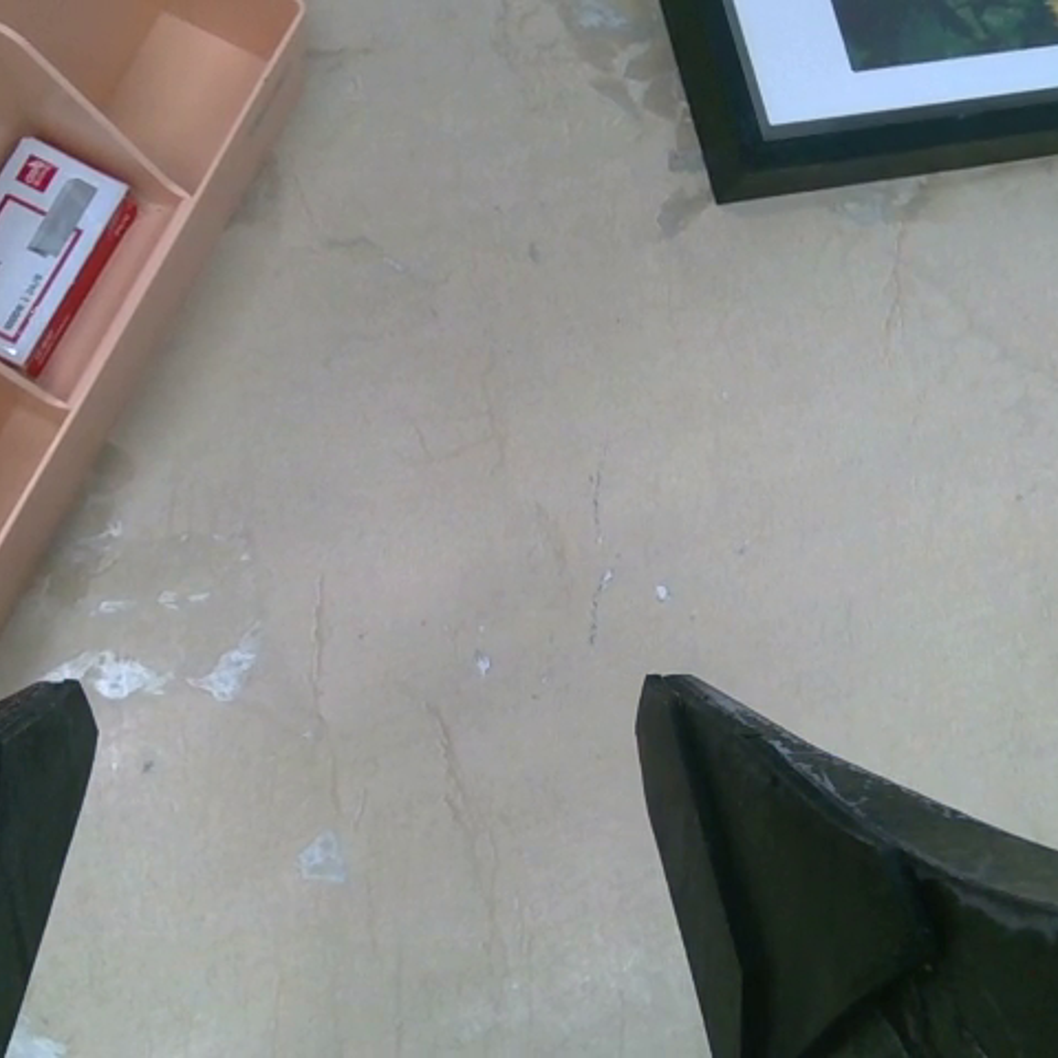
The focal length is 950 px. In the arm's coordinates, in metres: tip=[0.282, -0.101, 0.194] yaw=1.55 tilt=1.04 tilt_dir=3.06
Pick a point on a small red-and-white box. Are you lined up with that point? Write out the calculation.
Small red-and-white box: pixel (54, 219)
Spot straight below the gripper: (335, 719)
Error right in the image ≈ -0.093 m
Error up in the image ≈ 0.154 m
Image right, in the arm's axes = (cos(yaw), sin(yaw)) = (cos(1.55), sin(1.55)) = (0.021, 1.000)
Image up, in the arm's axes = (-sin(yaw), cos(yaw)) = (-1.000, 0.021)
Move = error right × image right + error up × image up = -0.093 × (0.021, 1.000) + 0.154 × (-1.000, 0.021) = (-0.156, -0.090) m
New position = tip + move = (0.282, -0.101) + (-0.156, -0.090) = (0.126, -0.191) m
Length of the move = √((-0.156)² + (-0.090)²) = 0.180 m
Lined up (within 0.02 m)? 0.180 ≥ 0.02, so no
